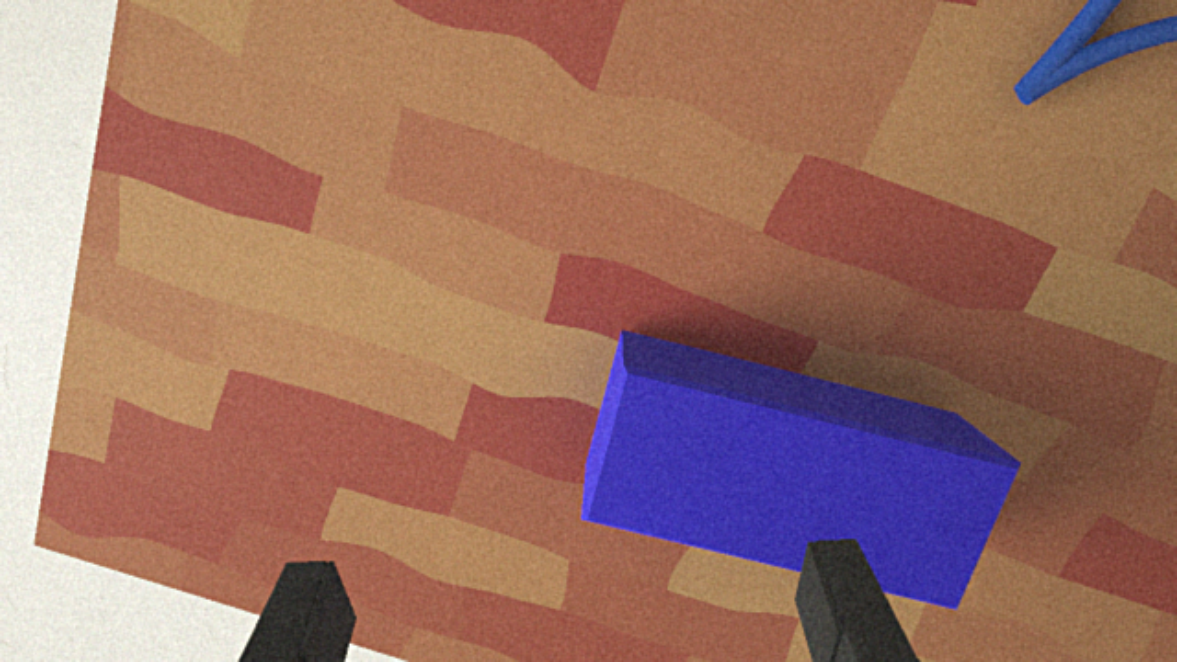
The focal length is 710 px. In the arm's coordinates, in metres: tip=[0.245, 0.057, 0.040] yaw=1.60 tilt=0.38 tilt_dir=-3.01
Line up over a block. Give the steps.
Block: at (791, 467)
Where the gripper would land: (587, 430)
Gap right in the picture ≈ 0.045 m
Gap up in the picture ≈ 0.004 m
Picture right, in the arm's axes = (cos(yaw), sin(yaw)) = (cos(1.60), sin(1.60)) = (-0.029, 1.000)
Picture up, in the arm's axes = (-sin(yaw), cos(yaw)) = (-1.000, -0.029)
Move = gap right × picture right + gap up × picture up = 0.045 × (-0.029, 1.000) + 0.004 × (-1.000, -0.029) = (-0.005, 0.045) m
Target = tip + move = (0.245, 0.057) + (-0.005, 0.045) = (0.240, 0.102) m
Length of the move = √((-0.005)² + 0.045²) = 0.045 m
Lined up to begin with (within 0.02 m)? 0.045 ≥ 0.02, so no
